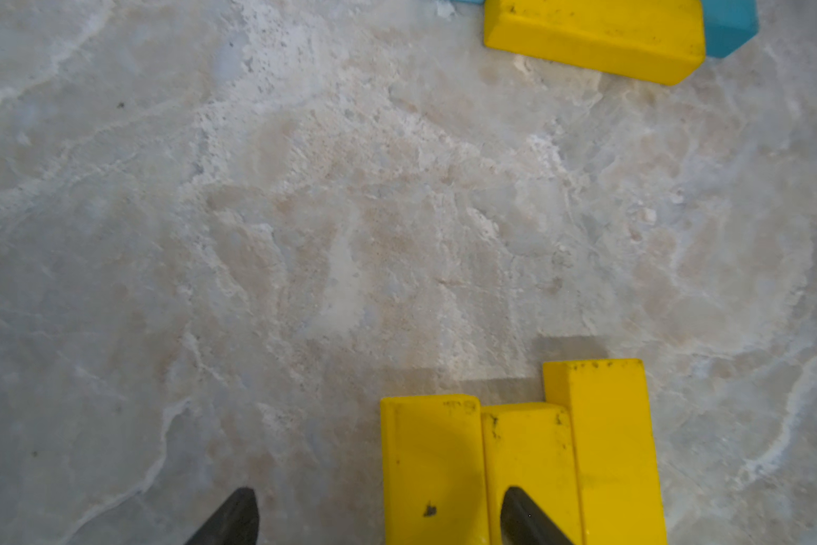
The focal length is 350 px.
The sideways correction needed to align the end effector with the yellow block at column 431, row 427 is 0.6 inches to the right.
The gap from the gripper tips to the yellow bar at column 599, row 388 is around 3.1 inches.
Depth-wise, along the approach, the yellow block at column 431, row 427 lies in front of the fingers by 0.7 inches.
